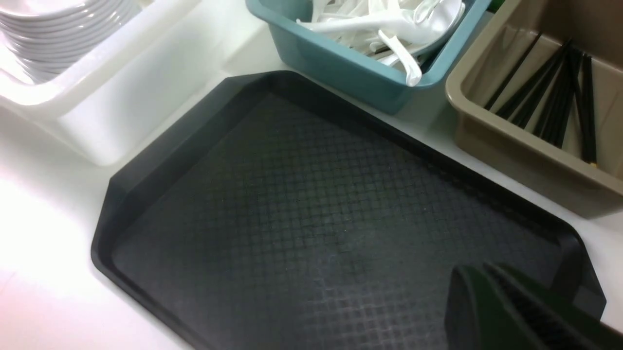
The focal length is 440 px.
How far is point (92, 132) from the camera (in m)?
0.412
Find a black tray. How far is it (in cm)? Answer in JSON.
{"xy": [292, 194], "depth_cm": 46.0}
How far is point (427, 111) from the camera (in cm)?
53.2
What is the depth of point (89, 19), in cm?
40.6
